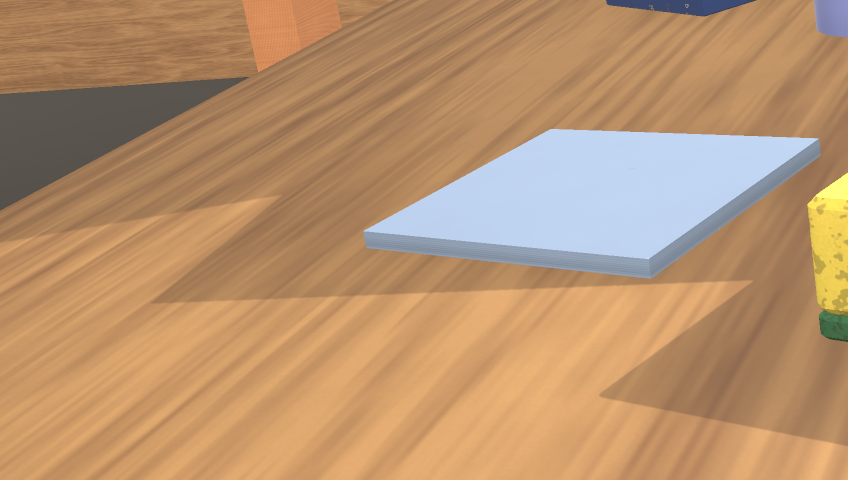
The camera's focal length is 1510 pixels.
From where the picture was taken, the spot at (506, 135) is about 0.552 m away.
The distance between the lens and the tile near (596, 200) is 0.446 m.
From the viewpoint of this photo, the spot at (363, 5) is 4.565 m away.
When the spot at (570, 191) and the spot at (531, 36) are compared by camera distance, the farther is the spot at (531, 36).
